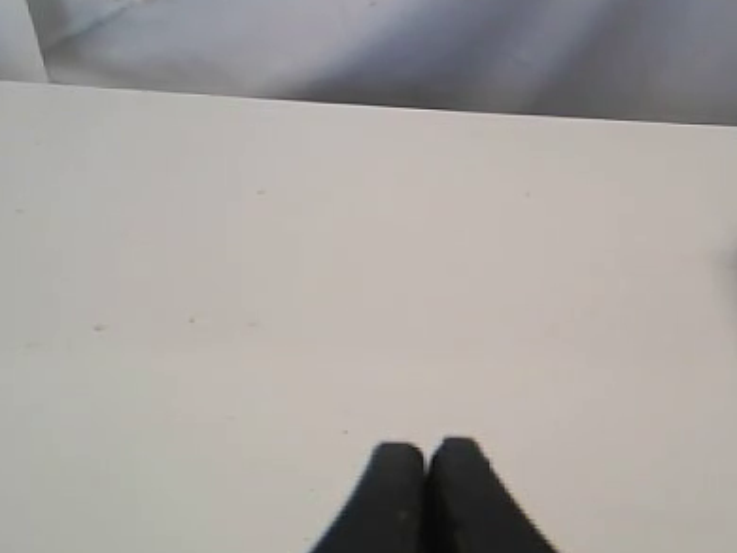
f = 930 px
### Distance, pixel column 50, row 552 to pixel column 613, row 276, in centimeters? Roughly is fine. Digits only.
31

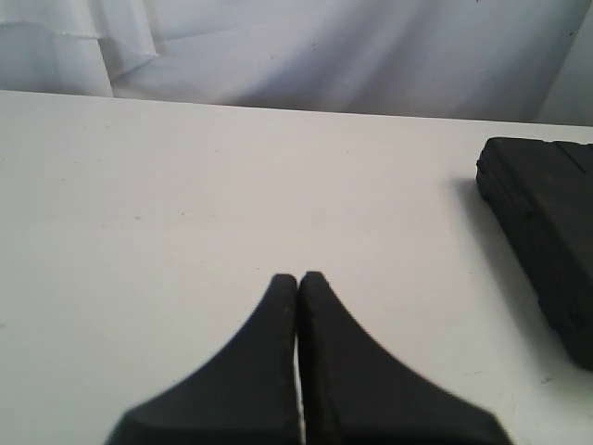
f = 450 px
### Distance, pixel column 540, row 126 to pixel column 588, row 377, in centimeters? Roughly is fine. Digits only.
46

